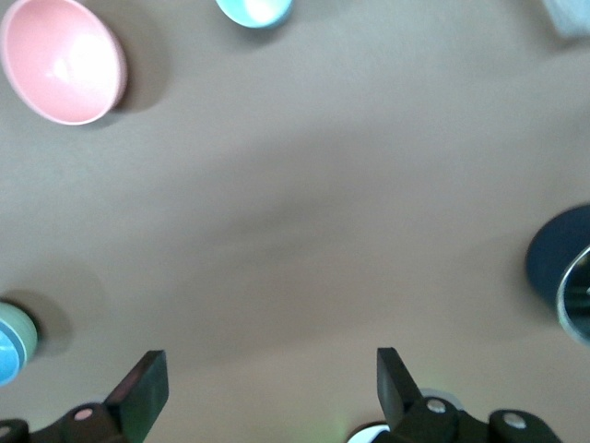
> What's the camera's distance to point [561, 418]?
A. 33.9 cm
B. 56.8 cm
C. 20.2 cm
B. 56.8 cm
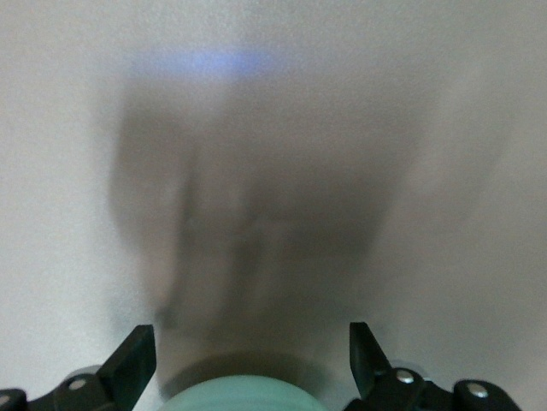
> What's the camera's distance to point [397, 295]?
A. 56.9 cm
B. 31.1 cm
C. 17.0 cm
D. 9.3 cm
C. 17.0 cm
